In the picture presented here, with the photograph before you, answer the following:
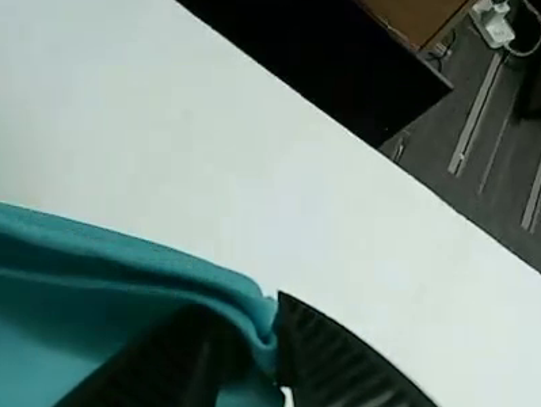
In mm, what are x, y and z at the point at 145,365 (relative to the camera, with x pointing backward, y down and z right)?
(-107, 28, -22)

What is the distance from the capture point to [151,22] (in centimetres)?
44.1

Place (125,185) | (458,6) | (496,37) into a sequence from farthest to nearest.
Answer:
1. (496,37)
2. (458,6)
3. (125,185)

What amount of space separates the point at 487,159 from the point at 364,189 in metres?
1.067

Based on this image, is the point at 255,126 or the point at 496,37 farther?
the point at 496,37

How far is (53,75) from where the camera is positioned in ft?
1.311

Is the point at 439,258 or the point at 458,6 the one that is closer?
the point at 439,258

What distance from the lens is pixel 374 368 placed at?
106 mm

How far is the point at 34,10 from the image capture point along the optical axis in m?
0.413

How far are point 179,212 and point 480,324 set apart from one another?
0.228 metres

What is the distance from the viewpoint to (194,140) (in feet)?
1.365

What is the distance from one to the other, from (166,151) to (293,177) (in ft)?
0.296

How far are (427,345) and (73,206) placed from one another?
24.9cm

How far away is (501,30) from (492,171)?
1.329 ft

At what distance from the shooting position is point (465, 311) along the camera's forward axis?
439 millimetres

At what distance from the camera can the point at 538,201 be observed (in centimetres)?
142.8

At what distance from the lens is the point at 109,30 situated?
426 mm

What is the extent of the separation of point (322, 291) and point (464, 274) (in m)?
0.117

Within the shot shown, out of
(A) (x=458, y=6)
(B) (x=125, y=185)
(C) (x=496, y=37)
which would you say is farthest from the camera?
(C) (x=496, y=37)

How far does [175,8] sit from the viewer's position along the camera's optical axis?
453 mm

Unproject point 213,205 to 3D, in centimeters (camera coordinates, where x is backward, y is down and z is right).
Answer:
(-40.2, 0.1, -3.7)

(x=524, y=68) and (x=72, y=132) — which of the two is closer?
(x=72, y=132)

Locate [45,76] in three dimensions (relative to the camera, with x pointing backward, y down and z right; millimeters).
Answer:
(-397, -81, -144)
